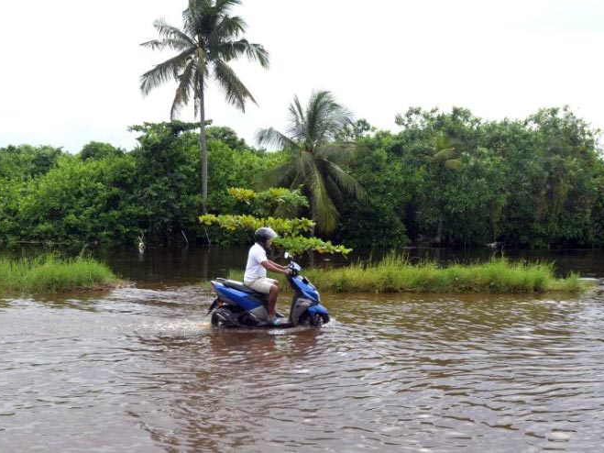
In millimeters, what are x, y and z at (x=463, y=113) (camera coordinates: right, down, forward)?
(9624, -6761, 39047)

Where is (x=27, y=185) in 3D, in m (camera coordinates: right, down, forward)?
(-16.48, -2.44, 38.41)

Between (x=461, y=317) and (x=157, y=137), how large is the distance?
26819 millimetres

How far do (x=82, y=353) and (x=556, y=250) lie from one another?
1283 inches

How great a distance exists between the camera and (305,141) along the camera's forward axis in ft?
103

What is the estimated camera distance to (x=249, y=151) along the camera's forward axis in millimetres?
41763

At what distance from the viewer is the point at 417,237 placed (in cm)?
3919

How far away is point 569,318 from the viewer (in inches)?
443

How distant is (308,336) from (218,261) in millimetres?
16259

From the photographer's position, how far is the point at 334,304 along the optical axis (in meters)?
12.6

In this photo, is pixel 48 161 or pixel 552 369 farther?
pixel 48 161

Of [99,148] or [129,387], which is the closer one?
[129,387]

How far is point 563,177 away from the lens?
3580cm

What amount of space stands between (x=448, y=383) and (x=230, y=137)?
3653 centimetres

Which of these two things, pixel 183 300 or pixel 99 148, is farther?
pixel 99 148

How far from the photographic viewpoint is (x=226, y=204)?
35582mm

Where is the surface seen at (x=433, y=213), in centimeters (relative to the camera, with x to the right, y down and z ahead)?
(728, -74, 3629)

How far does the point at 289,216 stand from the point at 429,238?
13860 mm

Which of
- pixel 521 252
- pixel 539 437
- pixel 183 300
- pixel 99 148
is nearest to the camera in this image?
pixel 539 437

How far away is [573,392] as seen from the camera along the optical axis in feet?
21.3

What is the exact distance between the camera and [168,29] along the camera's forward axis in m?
31.3

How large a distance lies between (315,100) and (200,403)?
85.4 feet

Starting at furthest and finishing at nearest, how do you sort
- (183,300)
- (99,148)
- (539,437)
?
(99,148) > (183,300) > (539,437)
